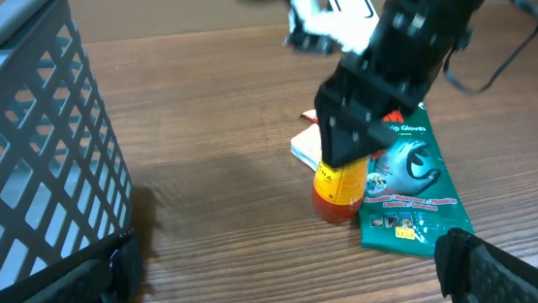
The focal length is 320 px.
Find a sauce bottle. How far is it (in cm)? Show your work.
Position in the image: (338, 182)
Endpoints: (313, 185), (364, 192)
Size in the image = √((364 − 313)² + (192 − 185)²) = 51 px
Real size ≈ 5.6 cm
Depth = focal length × real size ÷ size in the image = 320 × 5.6 ÷ 51 = 35.1 cm
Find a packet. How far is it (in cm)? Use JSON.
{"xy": [412, 209], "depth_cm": 37.8}
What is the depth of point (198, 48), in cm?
66.0
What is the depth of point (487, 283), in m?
0.076
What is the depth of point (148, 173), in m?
0.432
